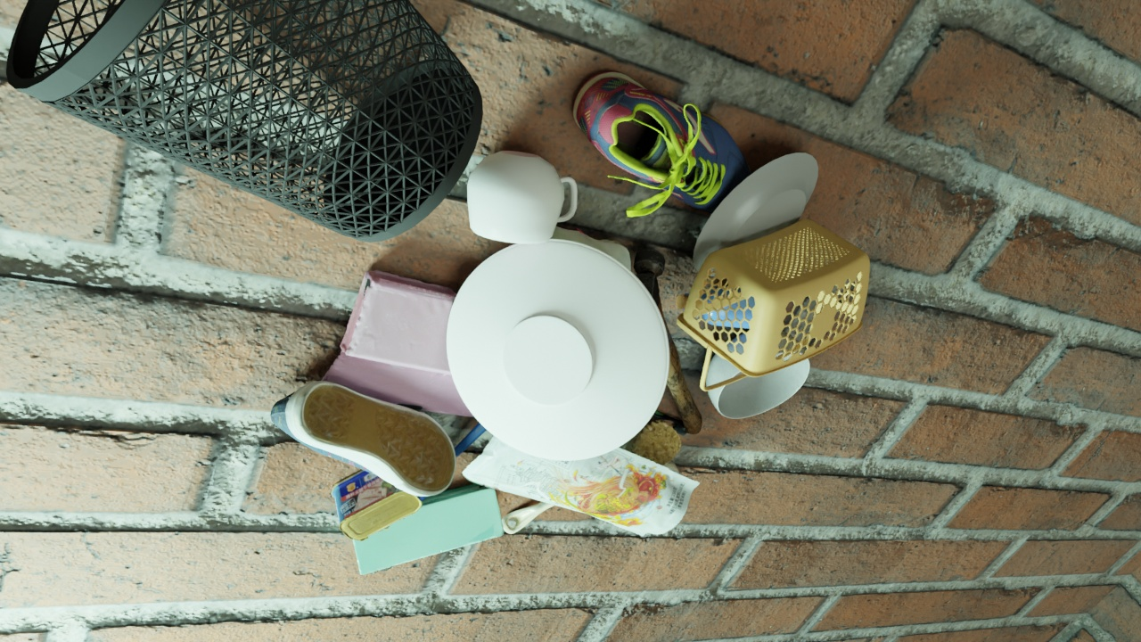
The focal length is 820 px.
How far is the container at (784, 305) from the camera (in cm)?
90.3
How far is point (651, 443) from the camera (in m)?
1.068
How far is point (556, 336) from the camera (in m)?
0.785
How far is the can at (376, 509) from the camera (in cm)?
97.4
